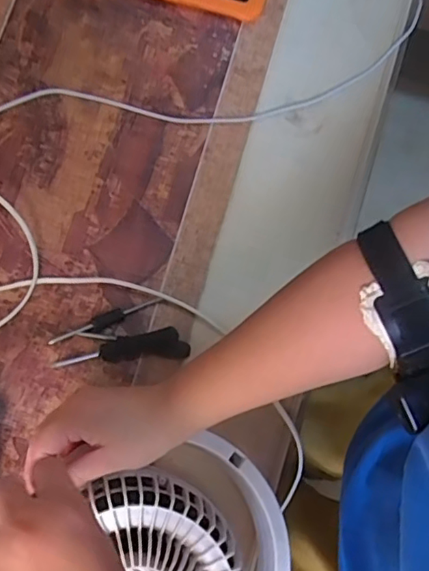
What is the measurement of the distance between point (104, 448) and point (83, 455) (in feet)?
0.06

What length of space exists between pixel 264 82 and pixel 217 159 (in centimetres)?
11.1

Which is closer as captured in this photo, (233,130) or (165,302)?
(165,302)

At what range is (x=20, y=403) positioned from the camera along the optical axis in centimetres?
52.0

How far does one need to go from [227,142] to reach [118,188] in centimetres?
12.9

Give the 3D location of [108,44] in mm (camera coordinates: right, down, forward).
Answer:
(-122, -273, 634)

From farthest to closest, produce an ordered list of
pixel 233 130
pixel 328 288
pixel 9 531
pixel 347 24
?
pixel 347 24, pixel 233 130, pixel 328 288, pixel 9 531

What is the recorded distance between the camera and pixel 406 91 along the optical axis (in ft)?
5.57

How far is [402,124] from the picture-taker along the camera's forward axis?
1639 mm

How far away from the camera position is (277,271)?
581 millimetres

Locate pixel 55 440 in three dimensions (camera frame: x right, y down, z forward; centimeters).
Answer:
(-11.2, 11.0, 36.9)

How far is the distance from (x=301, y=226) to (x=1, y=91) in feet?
1.19

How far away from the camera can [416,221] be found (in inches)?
12.71

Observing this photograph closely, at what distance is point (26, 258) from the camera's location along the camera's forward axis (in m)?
0.56

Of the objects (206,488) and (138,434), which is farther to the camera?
(206,488)

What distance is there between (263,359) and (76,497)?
0.479 feet

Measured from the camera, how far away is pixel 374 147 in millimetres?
640

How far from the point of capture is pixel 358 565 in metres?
0.43

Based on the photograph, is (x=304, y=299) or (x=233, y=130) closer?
(x=304, y=299)

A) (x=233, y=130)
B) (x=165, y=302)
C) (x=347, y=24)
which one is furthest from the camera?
(x=347, y=24)

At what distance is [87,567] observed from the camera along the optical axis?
0.25 m

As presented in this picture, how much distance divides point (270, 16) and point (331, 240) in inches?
10.79

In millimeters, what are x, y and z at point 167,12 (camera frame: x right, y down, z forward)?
(-57, -313, 650)
